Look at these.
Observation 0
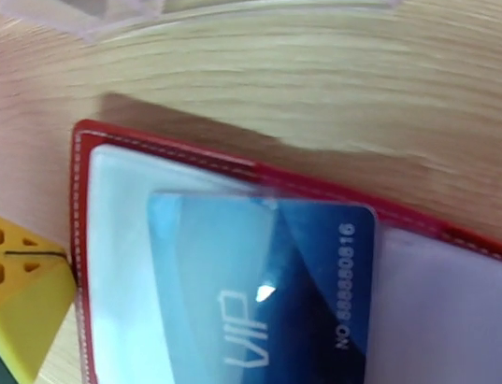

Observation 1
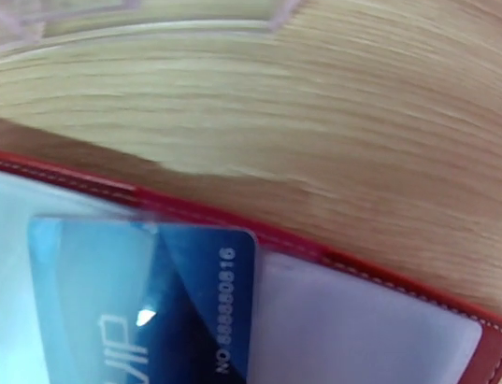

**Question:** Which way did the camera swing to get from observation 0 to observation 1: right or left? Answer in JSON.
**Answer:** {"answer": "right"}

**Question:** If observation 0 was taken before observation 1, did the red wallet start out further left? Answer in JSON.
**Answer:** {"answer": "no"}

